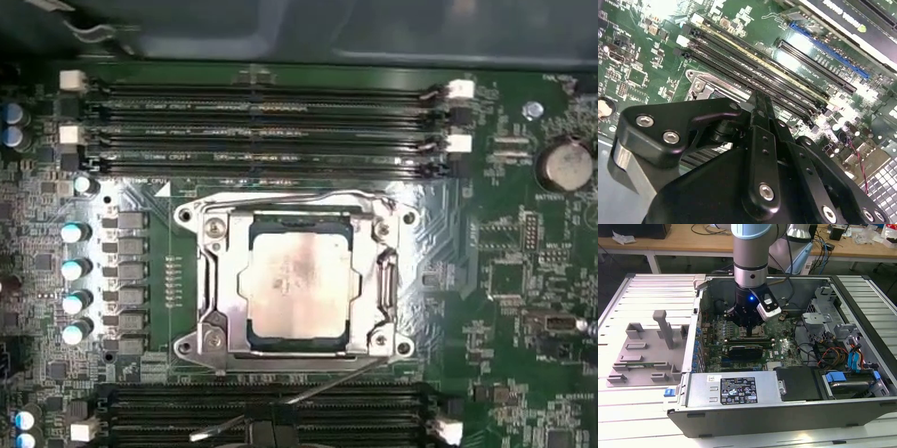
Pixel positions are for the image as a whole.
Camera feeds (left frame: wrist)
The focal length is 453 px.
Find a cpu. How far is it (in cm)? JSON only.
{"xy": [296, 281], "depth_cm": 18.5}
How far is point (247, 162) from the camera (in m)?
0.187
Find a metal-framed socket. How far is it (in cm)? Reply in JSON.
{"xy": [200, 313], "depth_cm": 18.8}
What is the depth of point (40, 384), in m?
0.193
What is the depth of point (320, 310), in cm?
18.7
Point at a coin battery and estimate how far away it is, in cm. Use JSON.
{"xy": [564, 166], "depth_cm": 18.8}
